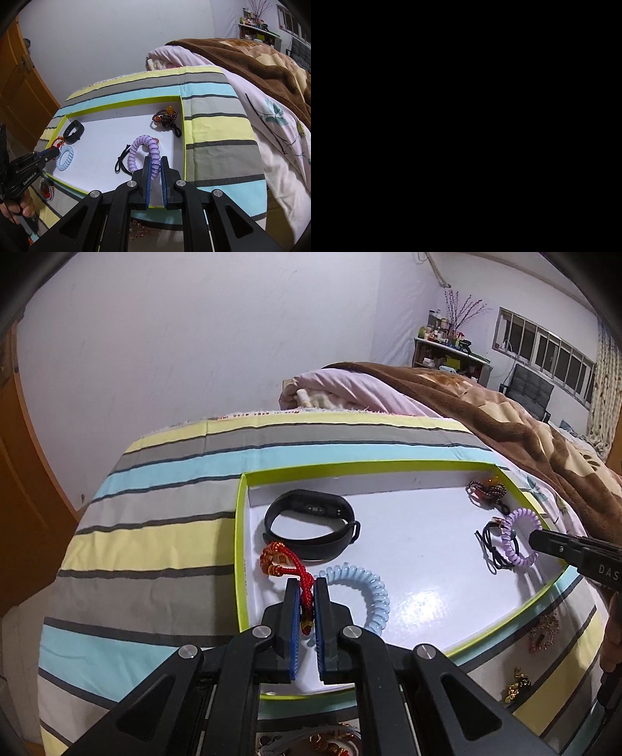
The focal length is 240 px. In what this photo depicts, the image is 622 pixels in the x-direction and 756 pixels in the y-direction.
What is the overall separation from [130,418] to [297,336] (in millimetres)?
967

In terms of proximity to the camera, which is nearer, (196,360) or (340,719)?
(340,719)

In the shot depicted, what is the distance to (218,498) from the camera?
20.1 centimetres

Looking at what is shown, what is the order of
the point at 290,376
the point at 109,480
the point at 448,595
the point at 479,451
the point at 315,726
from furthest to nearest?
1. the point at 290,376
2. the point at 479,451
3. the point at 109,480
4. the point at 448,595
5. the point at 315,726

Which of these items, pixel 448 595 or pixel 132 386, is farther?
pixel 132 386

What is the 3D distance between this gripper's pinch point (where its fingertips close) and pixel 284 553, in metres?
0.023

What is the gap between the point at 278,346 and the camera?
101.7cm

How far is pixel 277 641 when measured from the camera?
0.251 feet

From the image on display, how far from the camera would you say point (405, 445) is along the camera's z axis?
0.282 meters

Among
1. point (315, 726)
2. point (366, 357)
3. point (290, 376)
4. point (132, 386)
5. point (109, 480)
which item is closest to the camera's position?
point (315, 726)

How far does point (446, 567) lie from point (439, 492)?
9.4 cm

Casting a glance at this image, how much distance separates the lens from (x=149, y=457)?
0.249 m

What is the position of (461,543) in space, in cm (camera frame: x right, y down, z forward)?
(13.0, 1.8, 17.3)

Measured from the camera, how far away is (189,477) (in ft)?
0.720

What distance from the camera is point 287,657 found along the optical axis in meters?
0.071

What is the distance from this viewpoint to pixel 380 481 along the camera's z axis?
0.203 meters

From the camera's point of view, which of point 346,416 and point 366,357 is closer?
point 346,416

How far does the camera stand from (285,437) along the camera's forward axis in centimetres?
27.5

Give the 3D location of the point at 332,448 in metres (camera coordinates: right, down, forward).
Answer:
(0.027, -0.085, 0.262)

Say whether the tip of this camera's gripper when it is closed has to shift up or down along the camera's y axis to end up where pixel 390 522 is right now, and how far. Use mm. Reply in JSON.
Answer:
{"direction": "up", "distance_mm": 36}

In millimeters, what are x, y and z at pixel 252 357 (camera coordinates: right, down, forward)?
(-285, -846, 982)

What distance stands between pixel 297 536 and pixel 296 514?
21 millimetres

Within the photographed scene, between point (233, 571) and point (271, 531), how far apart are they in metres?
0.042

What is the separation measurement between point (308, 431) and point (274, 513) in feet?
0.525

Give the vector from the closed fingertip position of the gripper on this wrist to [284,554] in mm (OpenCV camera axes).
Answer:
(-14, -16, 10)

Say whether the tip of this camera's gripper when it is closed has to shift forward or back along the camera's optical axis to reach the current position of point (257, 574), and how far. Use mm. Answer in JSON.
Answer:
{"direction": "forward", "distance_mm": 21}

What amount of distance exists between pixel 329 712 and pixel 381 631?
0.056 metres
